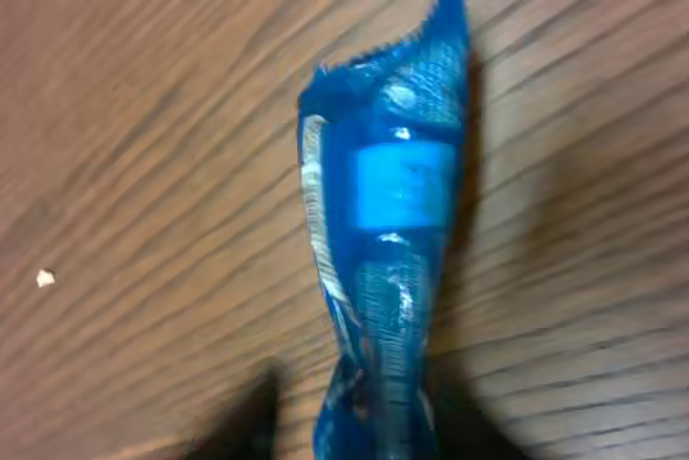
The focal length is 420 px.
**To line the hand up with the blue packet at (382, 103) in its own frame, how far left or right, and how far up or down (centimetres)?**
right by 0.6 cm; up by 5.8 cm

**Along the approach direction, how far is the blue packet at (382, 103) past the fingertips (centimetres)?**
2.4 cm

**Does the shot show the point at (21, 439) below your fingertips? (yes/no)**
yes

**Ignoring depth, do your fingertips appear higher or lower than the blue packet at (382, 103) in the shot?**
lower

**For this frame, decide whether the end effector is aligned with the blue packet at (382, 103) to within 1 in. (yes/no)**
no

